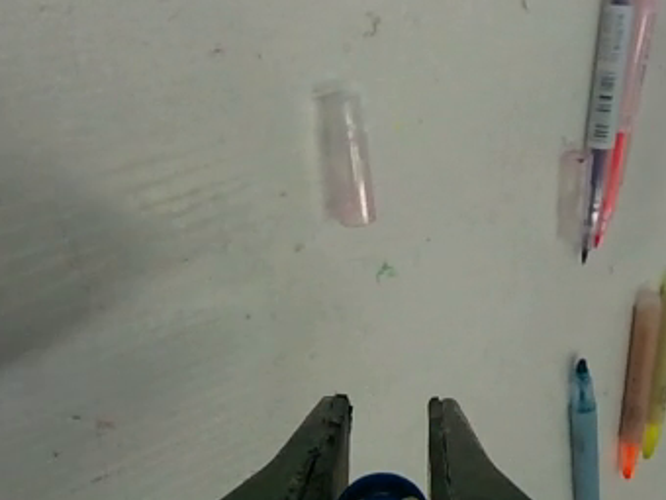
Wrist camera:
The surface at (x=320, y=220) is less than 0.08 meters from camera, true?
No.
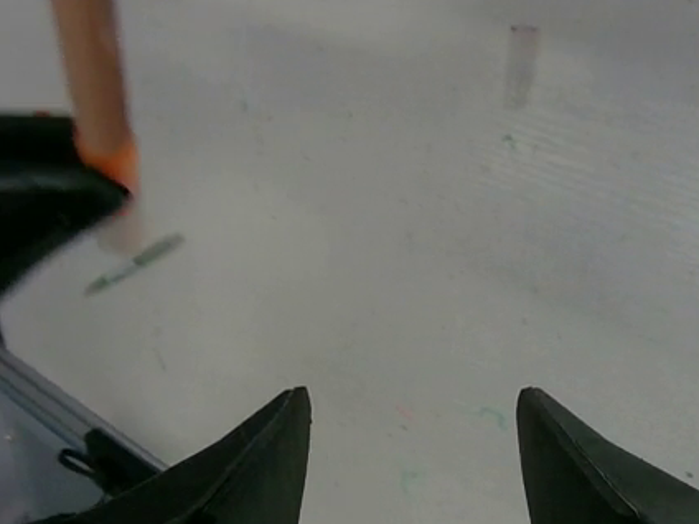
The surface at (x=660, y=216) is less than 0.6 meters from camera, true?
Yes.
